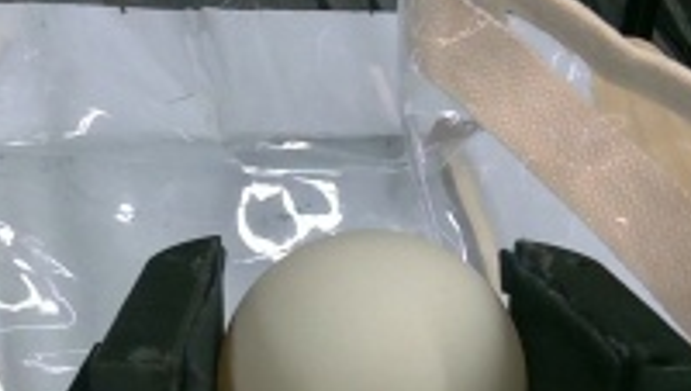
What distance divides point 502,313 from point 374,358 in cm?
2.0

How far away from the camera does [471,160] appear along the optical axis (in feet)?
1.204

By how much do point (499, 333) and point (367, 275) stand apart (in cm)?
1.7

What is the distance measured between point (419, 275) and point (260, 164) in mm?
244

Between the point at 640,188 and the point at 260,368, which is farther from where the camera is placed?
the point at 640,188

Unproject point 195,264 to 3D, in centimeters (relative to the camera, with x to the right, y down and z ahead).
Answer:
(-1.9, 0.9, 9.4)

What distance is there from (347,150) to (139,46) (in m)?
0.104

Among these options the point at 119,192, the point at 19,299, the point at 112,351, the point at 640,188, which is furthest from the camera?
the point at 119,192

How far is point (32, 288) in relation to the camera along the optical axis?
0.895ft

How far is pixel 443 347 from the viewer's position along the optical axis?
0.085 metres

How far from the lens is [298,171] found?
334 mm

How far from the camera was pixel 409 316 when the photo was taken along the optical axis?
8.6 centimetres

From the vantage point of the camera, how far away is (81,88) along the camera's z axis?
0.318 meters

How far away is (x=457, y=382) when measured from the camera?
0.084 metres

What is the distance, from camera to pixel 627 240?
0.209 m

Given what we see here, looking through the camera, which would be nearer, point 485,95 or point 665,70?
point 665,70

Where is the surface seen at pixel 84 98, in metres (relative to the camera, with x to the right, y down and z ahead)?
(-0.111, -0.040, 0.316)
